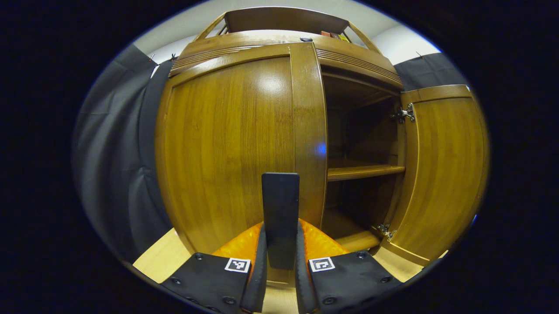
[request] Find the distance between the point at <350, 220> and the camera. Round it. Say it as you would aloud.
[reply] Forty-six centimetres
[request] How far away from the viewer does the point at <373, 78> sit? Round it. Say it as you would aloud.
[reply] Twenty-one centimetres
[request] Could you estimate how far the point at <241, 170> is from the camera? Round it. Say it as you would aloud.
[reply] Sixteen centimetres
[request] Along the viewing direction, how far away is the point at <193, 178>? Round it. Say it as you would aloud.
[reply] Seventeen centimetres
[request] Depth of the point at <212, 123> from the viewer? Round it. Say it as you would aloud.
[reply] Sixteen centimetres
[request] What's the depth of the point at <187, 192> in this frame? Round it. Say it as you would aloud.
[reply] Eighteen centimetres
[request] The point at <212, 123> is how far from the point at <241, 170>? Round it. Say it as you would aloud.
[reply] Eight centimetres
